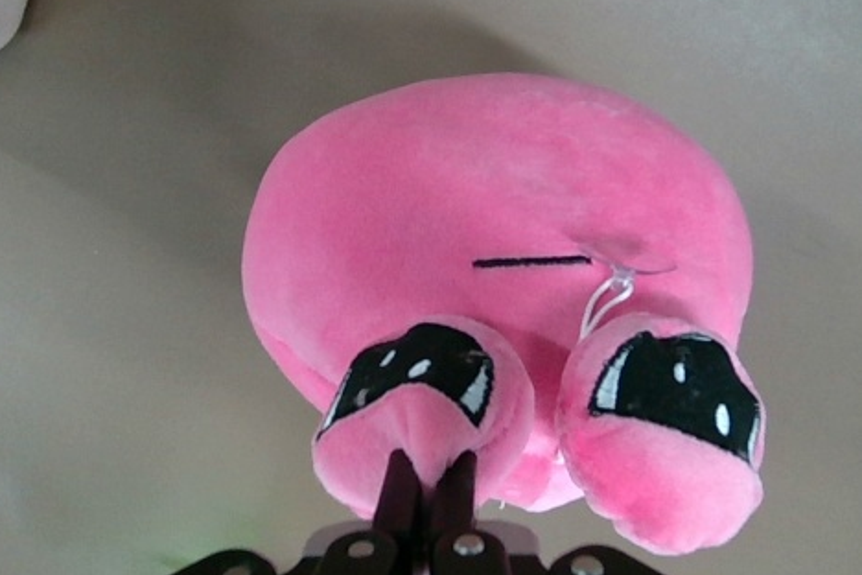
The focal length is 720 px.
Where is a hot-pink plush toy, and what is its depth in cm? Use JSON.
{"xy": [498, 264], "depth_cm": 23.5}
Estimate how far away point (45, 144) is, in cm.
50.2
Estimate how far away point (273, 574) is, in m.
0.112
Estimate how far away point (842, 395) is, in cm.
50.1
